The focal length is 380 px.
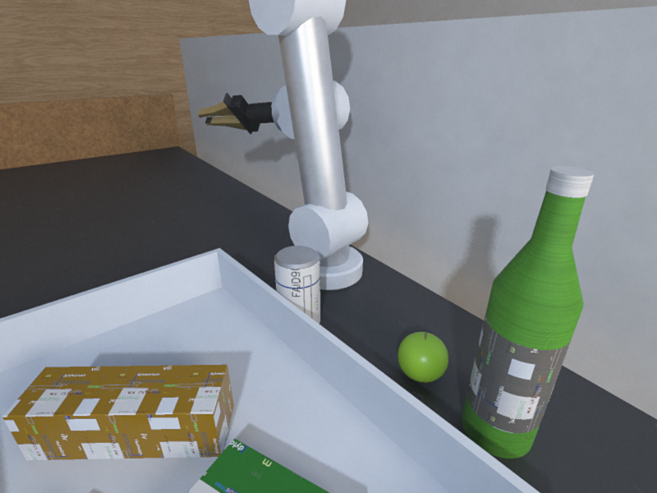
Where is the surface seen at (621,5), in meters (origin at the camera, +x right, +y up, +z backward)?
(1.341, 1.104, -1.757)

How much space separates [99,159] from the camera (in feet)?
4.977

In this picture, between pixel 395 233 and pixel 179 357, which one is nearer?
pixel 179 357

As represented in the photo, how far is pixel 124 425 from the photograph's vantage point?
38.0 cm

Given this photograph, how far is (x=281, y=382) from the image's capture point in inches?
19.56

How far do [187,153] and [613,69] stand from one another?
4.913 ft

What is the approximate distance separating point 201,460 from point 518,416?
1.071ft

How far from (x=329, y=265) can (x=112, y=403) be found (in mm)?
400

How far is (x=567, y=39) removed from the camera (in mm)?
491

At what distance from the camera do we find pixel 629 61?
0.448 meters

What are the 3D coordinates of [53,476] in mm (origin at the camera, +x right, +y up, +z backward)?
(-277, -232, -387)

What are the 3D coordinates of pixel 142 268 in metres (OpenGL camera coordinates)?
(-0.370, -0.043, -0.763)

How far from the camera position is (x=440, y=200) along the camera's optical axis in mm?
725

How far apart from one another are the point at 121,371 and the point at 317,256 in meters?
0.278

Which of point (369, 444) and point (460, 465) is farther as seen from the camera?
point (369, 444)

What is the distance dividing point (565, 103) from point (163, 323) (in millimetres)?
662

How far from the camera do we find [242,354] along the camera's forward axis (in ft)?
1.779

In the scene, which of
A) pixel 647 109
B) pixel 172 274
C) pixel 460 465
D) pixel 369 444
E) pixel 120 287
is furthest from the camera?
pixel 172 274

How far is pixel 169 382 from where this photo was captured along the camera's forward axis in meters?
0.409

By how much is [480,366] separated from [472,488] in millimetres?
110

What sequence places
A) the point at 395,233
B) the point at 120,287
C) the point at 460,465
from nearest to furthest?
the point at 460,465, the point at 120,287, the point at 395,233

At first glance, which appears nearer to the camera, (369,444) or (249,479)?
(249,479)

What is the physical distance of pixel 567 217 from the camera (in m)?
0.307
